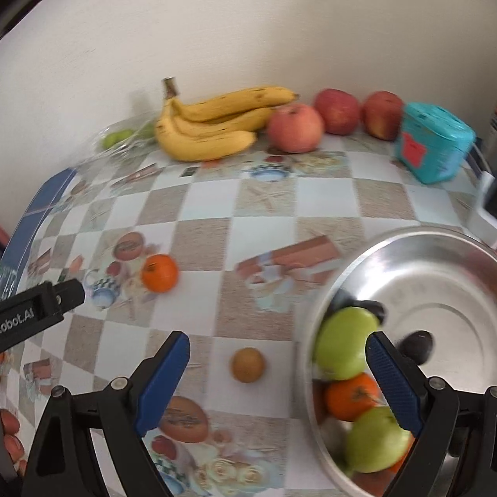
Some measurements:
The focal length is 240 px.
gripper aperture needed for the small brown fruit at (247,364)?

about 2.7 cm

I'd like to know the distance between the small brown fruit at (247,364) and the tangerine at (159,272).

about 10.9 cm

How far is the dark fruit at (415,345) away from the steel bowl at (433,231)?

about 10.0 cm

